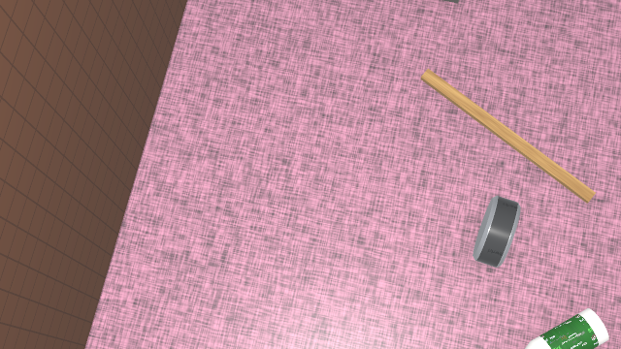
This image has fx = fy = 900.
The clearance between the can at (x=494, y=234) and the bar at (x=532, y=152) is 2.9 inches.
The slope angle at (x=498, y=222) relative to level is 1 degree.
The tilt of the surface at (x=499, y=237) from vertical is 69 degrees.
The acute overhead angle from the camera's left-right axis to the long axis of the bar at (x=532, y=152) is 40 degrees.
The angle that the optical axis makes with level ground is 75 degrees.
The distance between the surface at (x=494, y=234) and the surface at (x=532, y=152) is 6.2 inches.
